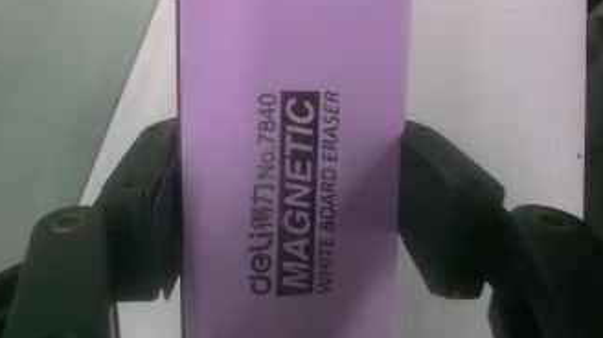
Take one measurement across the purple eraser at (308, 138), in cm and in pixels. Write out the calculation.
True span ≈ 4.4 cm
Endpoints: (181, 138), (398, 138)
Span in pixels = 398 − 181 = 217 px
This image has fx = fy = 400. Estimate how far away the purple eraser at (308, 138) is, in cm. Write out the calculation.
Depth = focal length × true span / span in pixels = 400 × 4.4 / 217 = 8.1 cm
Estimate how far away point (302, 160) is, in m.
0.077
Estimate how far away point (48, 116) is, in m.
0.137
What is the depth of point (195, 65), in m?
0.077
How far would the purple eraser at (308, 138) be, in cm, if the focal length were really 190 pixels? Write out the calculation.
Depth = focal length × true span / span in pixels = 190 × 4.4 / 217 = 3.9 cm
